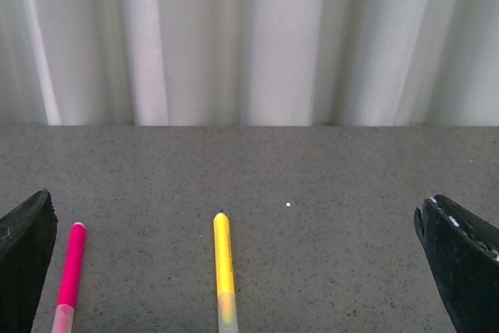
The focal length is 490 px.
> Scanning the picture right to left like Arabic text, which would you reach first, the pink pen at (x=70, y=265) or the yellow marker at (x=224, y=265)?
the yellow marker
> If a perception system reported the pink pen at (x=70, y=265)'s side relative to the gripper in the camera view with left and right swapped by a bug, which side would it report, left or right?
right
